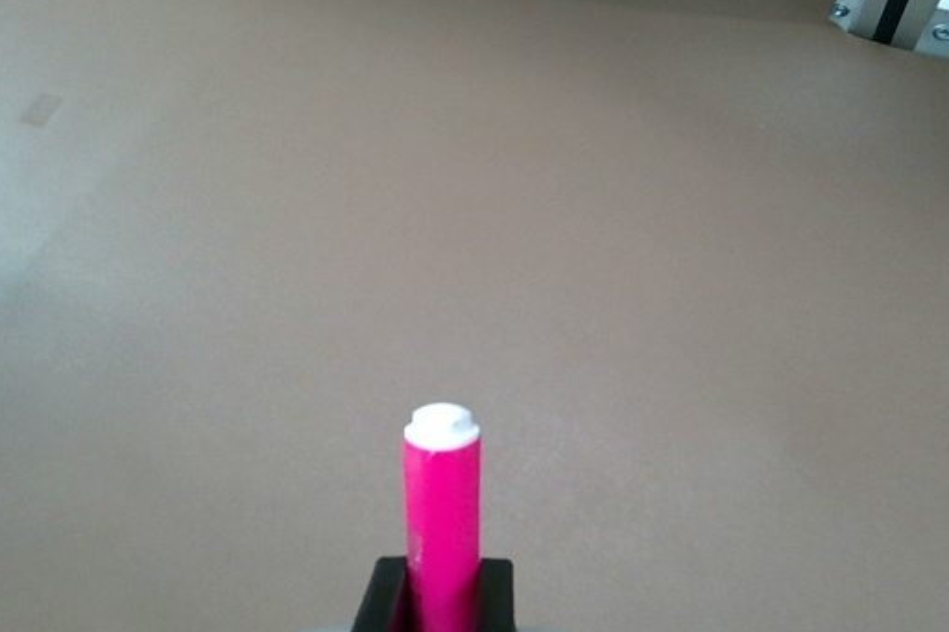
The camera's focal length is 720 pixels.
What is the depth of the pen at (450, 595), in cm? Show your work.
True span: about 1.3 cm
Endpoints: (410, 595), (477, 595)
Span in pixels = 477 - 410 = 67 px
Distance from the camera = focal length * true span / span in pixels = 720 * 1.3 / 67 = 14.0 cm
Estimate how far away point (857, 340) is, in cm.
35.1
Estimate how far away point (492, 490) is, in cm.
34.8
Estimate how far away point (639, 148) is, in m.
0.423
